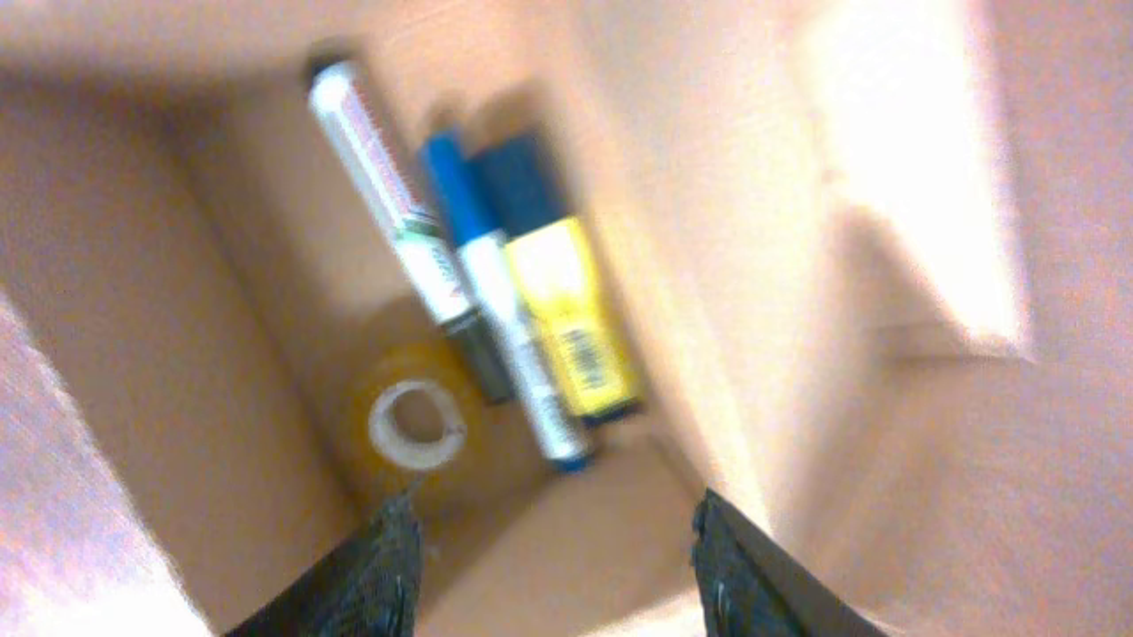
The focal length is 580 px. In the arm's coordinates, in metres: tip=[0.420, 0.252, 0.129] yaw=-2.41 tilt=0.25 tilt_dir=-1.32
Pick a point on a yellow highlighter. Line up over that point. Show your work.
Yellow highlighter: pixel (549, 248)
Where the gripper would land: (524, 337)
Offset right in the image ≈ 0.009 m
Offset up in the image ≈ 0.034 m
Image right, in the arm's axes = (cos(yaw), sin(yaw)) = (cos(-2.41), sin(-2.41)) = (-0.744, -0.668)
Image up, in the arm's axes = (-sin(yaw), cos(yaw)) = (0.668, -0.744)
Move = offset right · image right + offset up · image up = 0.009 · (-0.744, -0.668) + 0.034 · (0.668, -0.744) = (0.016, -0.031) m
New position = tip + move = (0.420, 0.252) + (0.016, -0.031) = (0.436, 0.221) m
Distance to move = √(0.016² + (-0.031)²) = 0.035 m
Lined up to begin with (within 0.02 m)? 0.035 ≥ 0.02, so no
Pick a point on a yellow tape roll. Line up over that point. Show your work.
Yellow tape roll: pixel (418, 368)
Where the gripper would land: (524, 337)
Offset right in the image ≈ -0.040 m
Offset up in the image ≈ -0.012 m
Image right, in the arm's axes = (cos(yaw), sin(yaw)) = (cos(-2.41), sin(-2.41)) = (-0.744, -0.668)
Image up, in the arm's axes = (-sin(yaw), cos(yaw)) = (0.668, -0.744)
Move = offset right · image right + offset up · image up = -0.040 · (-0.744, -0.668) + (-0.012) · (0.668, -0.744) = (0.022, 0.036) m
New position = tip + move = (0.420, 0.252) + (0.022, 0.036) = (0.442, 0.288) m
Distance to move = √(0.022² + 0.036²) = 0.042 m
Lined up to begin with (within 0.02 m)? 0.042 ≥ 0.02, so no
